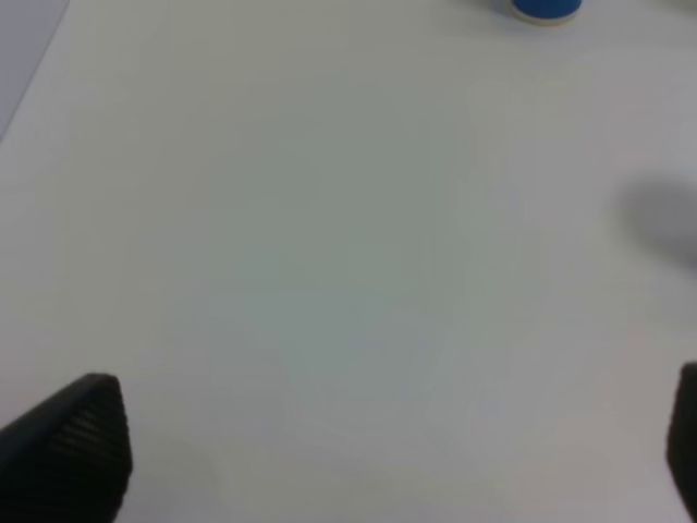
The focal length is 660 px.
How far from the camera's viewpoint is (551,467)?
1.131 feet

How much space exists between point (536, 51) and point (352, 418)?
325 millimetres

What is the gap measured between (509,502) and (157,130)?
0.331 metres

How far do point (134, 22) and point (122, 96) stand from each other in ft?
0.277

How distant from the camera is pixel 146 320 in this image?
0.389m

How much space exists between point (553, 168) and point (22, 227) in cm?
35.1

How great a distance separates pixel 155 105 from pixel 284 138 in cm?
10.1

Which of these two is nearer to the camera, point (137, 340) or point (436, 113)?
point (137, 340)

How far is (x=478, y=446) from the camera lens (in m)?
0.350

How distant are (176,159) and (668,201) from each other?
0.329 metres

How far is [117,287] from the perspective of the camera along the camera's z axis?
40.1 centimetres

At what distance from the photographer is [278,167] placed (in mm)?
452

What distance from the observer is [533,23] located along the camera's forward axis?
1.724 feet

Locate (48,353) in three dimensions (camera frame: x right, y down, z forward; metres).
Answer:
(-0.169, 0.054, 0.379)

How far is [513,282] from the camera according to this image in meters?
0.403

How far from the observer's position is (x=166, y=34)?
1.726 feet

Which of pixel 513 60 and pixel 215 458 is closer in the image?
pixel 215 458

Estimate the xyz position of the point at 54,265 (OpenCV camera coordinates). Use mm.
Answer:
(-179, 5, 410)

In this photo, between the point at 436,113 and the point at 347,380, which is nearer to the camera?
the point at 347,380

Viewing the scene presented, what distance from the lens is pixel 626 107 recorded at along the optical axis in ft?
1.582

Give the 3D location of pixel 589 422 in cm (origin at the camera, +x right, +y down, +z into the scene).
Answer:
(13.0, 8.8, 35.8)
